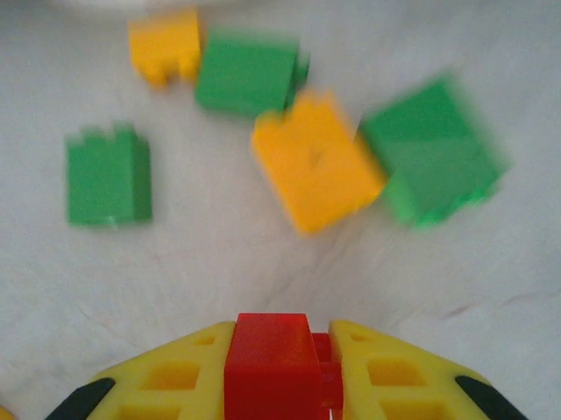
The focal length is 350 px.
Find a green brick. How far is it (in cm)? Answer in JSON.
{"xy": [427, 140], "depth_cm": 11.2}
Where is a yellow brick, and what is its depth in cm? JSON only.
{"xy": [322, 172], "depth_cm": 11.7}
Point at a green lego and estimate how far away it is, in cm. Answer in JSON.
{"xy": [108, 171], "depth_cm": 14.7}
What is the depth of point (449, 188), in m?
0.110
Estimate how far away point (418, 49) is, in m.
0.147
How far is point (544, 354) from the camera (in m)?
0.129
